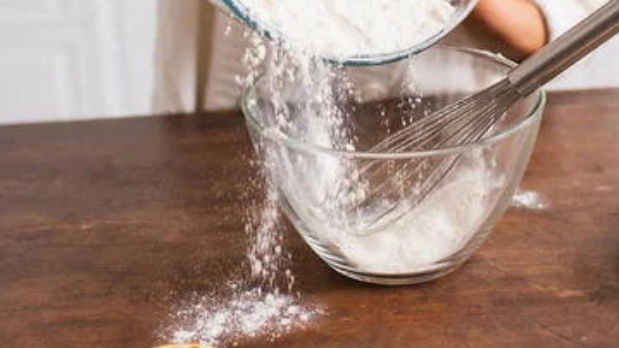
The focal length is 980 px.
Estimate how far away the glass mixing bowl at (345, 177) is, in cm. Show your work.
Opposite edges: (242, 111), (544, 111)
Actual size ≈ 24.8 cm
Apparent size = 544 - 242 = 302 px
Depth = focal length · actual size / apparent size = 980 · 24.8 / 302 = 80.5 cm
